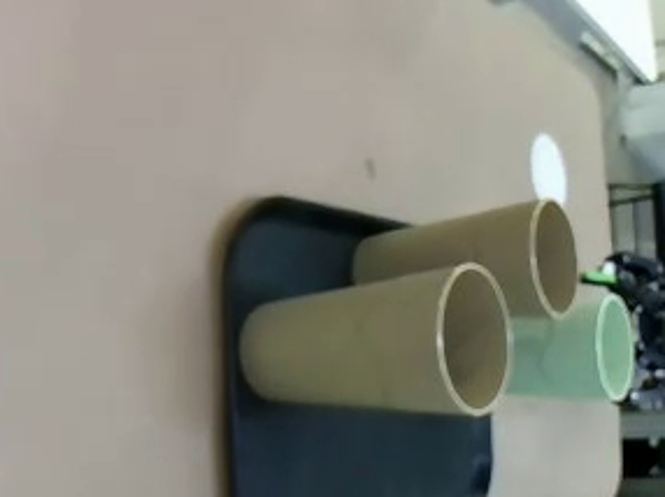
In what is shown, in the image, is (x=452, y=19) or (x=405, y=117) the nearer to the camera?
(x=405, y=117)

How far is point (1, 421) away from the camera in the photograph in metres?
0.40

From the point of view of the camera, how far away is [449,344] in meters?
0.51

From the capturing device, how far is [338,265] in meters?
0.63

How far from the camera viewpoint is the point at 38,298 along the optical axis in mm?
427

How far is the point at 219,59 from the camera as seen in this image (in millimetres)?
548

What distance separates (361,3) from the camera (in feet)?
2.23

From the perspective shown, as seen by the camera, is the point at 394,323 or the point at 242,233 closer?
the point at 394,323

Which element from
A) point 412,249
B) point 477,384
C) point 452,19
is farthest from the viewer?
point 452,19

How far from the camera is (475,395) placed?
48.4 centimetres

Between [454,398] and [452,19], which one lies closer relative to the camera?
[454,398]

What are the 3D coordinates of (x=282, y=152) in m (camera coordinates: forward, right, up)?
(0.592, -0.036, 0.068)

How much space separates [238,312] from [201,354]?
4.3 cm

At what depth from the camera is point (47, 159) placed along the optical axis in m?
0.44

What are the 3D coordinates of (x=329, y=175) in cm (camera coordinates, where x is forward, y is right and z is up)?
(63.0, -0.3, 5.5)

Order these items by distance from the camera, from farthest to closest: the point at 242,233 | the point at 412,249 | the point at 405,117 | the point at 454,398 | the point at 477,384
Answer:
the point at 405,117 → the point at 412,249 → the point at 242,233 → the point at 477,384 → the point at 454,398

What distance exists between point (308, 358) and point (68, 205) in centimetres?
16.8

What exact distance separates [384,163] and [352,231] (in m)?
0.08

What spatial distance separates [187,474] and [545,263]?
29.9 cm

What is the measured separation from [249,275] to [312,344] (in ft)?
0.26

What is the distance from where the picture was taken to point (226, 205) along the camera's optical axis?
54.5 centimetres

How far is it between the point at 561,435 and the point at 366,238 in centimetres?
43.5

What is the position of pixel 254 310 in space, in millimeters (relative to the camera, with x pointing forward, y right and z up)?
(555, -52, -40)
